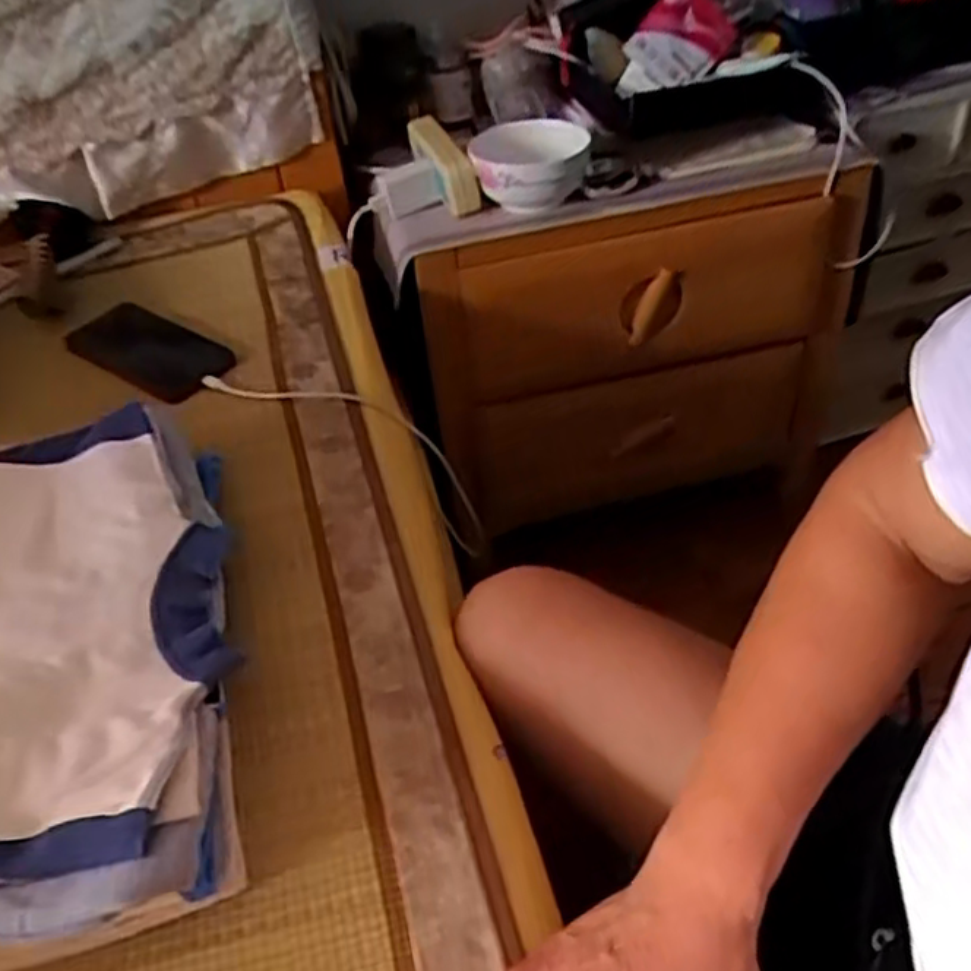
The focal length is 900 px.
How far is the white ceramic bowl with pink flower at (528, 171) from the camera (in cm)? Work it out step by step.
Edges: (467, 156), (590, 156)
Actual size: about 13.0 cm
Apparent size = 590 - 467 = 123 px
Depth = focal length * actual size / apparent size = 900 * 13.0 / 123 = 95.1 cm
